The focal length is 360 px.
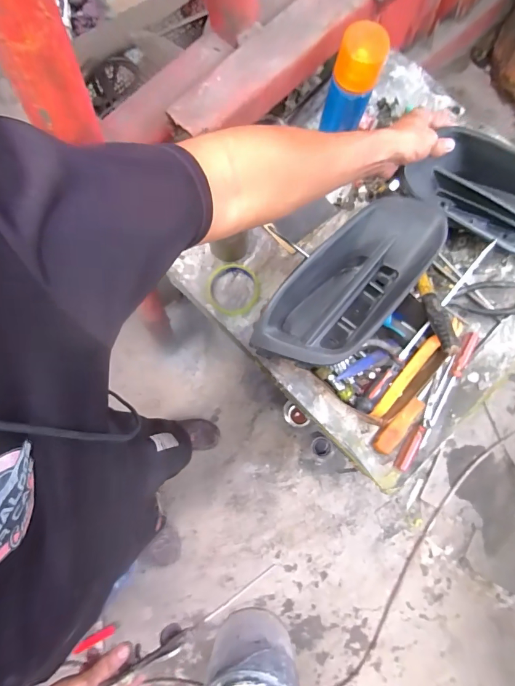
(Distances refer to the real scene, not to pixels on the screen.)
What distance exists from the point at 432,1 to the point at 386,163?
1155 millimetres

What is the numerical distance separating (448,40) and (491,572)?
6.140ft

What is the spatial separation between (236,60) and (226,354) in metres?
0.963

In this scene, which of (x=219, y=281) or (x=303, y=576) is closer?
(x=219, y=281)

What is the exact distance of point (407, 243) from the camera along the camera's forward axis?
20.13 inches

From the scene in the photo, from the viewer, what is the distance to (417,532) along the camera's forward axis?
1.242m

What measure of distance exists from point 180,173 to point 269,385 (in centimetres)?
109.5

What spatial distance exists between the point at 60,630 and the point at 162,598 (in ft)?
3.554

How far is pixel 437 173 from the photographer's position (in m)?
0.548

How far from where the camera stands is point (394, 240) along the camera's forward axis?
1.682 feet

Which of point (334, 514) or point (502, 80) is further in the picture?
point (502, 80)

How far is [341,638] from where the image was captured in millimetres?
1200

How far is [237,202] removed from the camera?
1.085ft

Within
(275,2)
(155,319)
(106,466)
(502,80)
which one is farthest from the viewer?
(502,80)

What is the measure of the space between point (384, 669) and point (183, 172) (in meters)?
1.567

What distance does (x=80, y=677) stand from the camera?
0.412 metres

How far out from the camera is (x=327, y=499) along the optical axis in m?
1.268

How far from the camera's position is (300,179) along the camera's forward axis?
14.95 inches

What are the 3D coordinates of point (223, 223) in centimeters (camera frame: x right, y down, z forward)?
(-3.1, -10.7, 32.8)

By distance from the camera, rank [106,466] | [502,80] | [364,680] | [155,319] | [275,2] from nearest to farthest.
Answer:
[106,466]
[275,2]
[155,319]
[364,680]
[502,80]

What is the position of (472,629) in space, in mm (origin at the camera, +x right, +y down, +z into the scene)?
(709, 948, 1182)

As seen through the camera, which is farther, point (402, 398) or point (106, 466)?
point (402, 398)

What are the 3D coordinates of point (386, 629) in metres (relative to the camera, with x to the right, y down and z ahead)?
(0.434, 0.963, 1.206)
